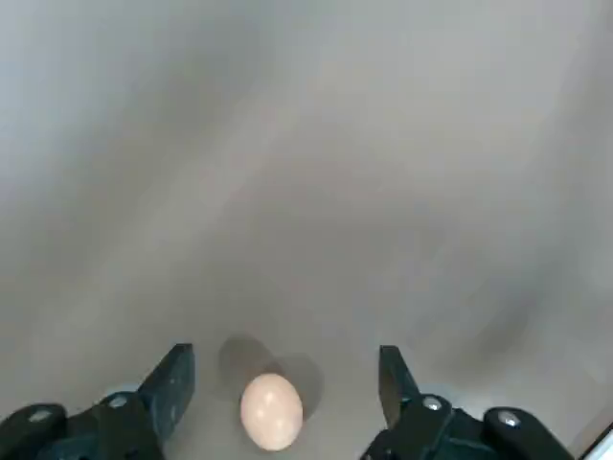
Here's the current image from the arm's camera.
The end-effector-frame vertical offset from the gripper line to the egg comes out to 0.074 meters down.
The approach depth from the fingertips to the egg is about 0.082 meters.
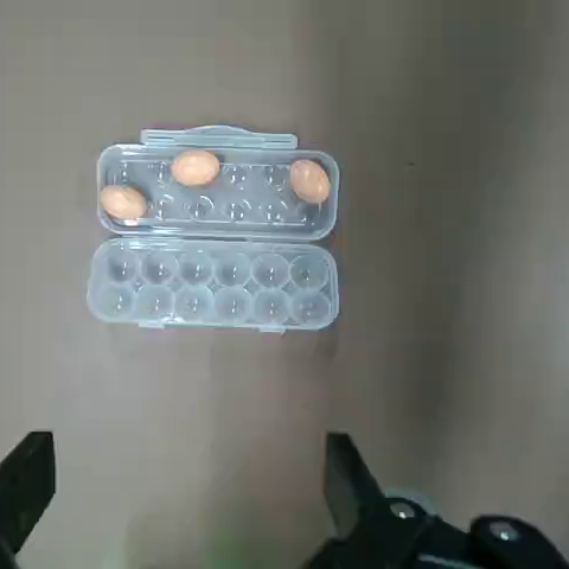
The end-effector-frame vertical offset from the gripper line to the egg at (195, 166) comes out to 0.149 meters up.
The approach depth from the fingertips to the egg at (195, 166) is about 0.422 meters.
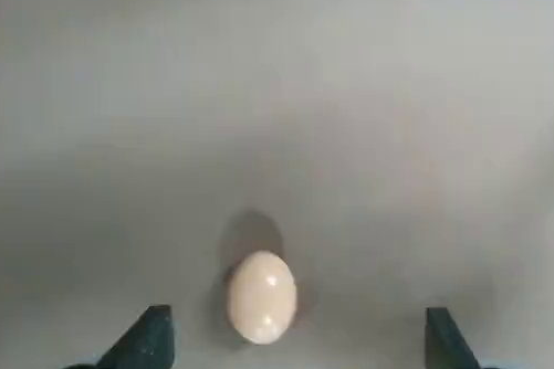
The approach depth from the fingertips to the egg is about 0.088 meters.
